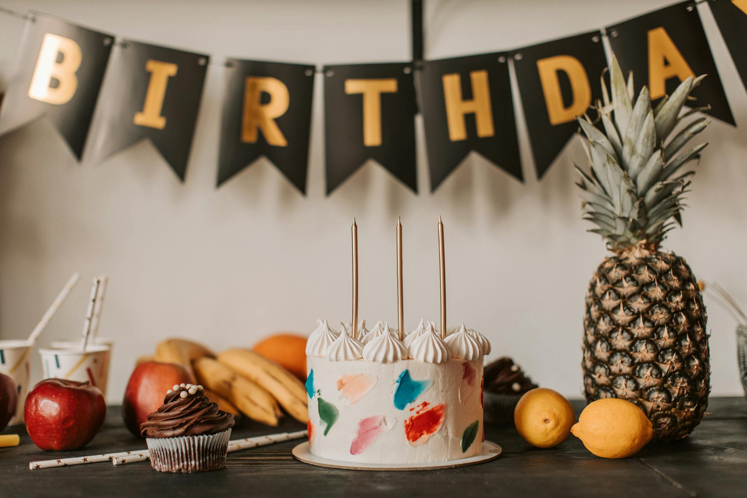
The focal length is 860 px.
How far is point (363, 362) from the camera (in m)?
0.646
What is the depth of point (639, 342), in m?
0.714
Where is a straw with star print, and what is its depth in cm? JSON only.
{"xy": [231, 446], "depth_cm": 70.8}
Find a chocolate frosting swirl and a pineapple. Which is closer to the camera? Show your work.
Chocolate frosting swirl: pixel (186, 417), depth ≈ 64.5 cm
Pineapple: pixel (639, 271), depth ≈ 72.5 cm
Comparison: 64.5 < 72.5
Closer: chocolate frosting swirl
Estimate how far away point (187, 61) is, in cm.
90.5
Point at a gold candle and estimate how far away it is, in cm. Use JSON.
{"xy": [443, 274], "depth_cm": 68.5}
